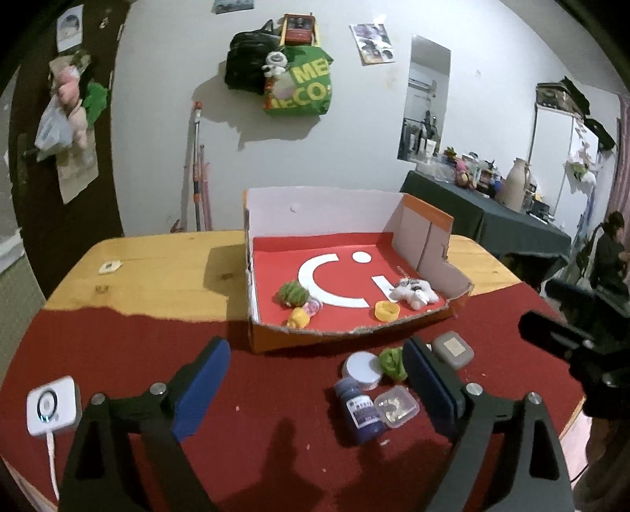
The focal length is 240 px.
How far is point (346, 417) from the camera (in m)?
0.166
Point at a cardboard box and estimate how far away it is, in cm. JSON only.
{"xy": [309, 233], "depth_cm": 39.4}
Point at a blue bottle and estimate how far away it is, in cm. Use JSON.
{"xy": [364, 422], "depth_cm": 15.2}
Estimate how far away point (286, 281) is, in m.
0.331
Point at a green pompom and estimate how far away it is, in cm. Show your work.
Pixel: (291, 292)
Edge pixels: (284, 303), (301, 285)
Size in the image = sqrt((301 - 284)^2 + (303 - 285)^2) = 25 px
True size: about 2.8 cm
Depth = focal length * true size / size in the image = 240 * 2.8 / 25 = 26.9 cm
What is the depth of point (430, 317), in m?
0.256
